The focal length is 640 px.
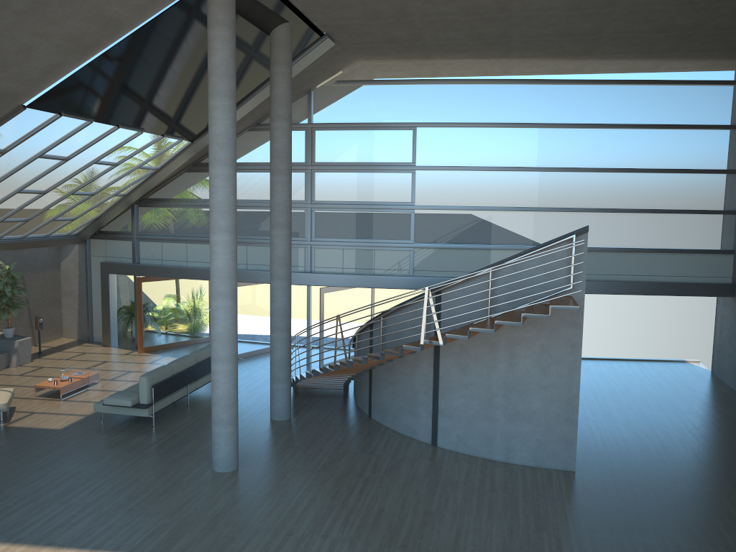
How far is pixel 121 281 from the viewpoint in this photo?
1906 centimetres

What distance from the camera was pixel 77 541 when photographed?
728cm

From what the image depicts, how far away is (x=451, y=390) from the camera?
33.1 ft

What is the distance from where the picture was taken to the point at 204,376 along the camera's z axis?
12.9 metres

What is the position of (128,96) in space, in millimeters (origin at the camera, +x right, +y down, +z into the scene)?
(-3973, -2972, 10565)

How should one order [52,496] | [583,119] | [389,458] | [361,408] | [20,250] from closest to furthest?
[52,496]
[389,458]
[361,408]
[583,119]
[20,250]

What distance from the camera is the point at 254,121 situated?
15070mm

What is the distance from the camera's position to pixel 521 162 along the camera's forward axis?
47.1 ft

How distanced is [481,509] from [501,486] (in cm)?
80

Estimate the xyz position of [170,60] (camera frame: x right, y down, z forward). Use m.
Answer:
(-3.12, -3.40, 10.08)

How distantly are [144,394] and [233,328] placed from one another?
9.60 feet

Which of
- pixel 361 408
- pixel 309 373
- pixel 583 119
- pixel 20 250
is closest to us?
pixel 309 373

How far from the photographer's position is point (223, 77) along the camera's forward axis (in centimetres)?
863

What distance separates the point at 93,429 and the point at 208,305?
7.19 meters

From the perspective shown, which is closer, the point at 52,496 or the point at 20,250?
the point at 52,496

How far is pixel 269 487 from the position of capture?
8.75 meters

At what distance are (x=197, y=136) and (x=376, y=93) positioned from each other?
163 inches

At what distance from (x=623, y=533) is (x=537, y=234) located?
8.01 m

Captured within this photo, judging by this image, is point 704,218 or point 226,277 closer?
point 226,277

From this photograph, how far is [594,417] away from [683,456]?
198 centimetres

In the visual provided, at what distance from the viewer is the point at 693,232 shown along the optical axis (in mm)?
14400

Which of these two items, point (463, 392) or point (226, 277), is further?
point (463, 392)

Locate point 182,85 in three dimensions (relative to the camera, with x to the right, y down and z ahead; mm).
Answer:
(-3246, -3334, 11137)
